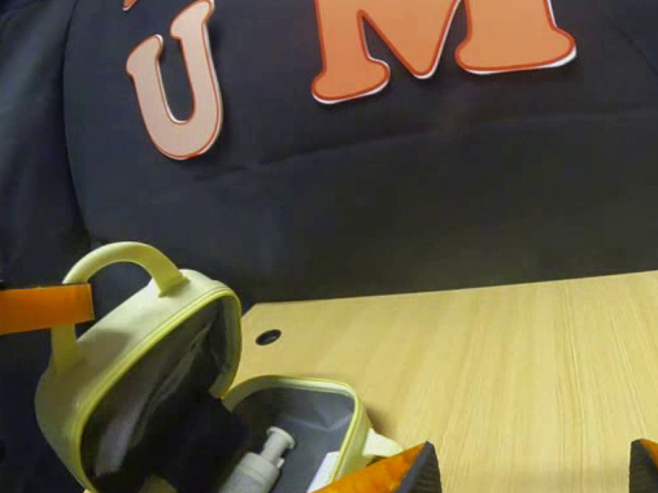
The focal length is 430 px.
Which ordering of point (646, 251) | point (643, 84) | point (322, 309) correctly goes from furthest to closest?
point (322, 309) → point (646, 251) → point (643, 84)

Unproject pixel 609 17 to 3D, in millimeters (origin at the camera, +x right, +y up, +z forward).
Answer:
(286, 328, 347)

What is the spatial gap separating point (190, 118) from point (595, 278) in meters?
0.76

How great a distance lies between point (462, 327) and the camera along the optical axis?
57.2cm

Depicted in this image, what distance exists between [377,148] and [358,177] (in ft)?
0.20

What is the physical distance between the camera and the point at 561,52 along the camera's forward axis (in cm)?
39.9

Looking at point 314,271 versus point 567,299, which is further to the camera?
point 314,271

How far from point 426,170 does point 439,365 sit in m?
0.30

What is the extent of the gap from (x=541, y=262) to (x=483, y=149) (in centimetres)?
22.2

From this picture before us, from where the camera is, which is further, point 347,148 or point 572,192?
point 347,148

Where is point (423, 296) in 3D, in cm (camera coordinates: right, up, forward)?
(16.1, -9.7, 69.8)

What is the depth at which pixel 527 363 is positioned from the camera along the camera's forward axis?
1.461 ft

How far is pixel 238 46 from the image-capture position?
59.3cm

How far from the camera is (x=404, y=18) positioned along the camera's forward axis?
465 millimetres

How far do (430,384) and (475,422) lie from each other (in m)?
0.10

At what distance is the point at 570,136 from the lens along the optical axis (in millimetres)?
453

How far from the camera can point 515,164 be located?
508mm

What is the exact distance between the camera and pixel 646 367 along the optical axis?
347mm

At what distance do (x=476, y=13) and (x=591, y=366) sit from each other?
1.685ft

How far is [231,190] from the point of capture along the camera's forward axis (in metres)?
0.74

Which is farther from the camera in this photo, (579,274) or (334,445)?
(579,274)

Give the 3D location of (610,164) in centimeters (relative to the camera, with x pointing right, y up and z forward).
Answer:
(35.5, 13.3, 44.6)

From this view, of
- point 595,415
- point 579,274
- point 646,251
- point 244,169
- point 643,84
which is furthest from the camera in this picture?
point 244,169
